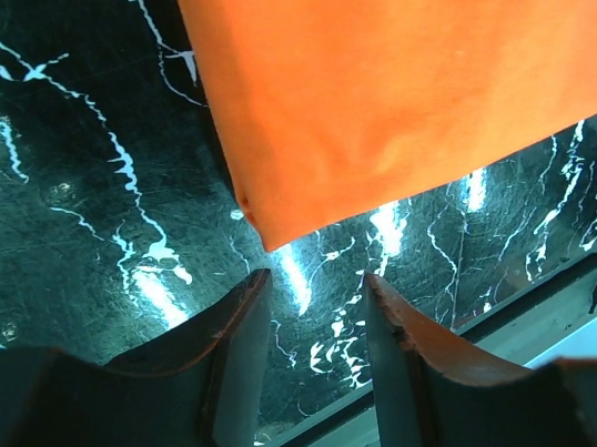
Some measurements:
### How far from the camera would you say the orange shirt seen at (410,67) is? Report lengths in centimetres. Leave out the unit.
12.8

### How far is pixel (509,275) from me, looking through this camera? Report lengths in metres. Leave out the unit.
0.304

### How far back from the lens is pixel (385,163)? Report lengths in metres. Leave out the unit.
0.148

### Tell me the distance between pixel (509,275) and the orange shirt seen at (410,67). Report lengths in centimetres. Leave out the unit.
22.9

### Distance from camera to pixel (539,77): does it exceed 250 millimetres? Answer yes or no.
No

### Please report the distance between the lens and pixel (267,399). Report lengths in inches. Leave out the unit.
10.2

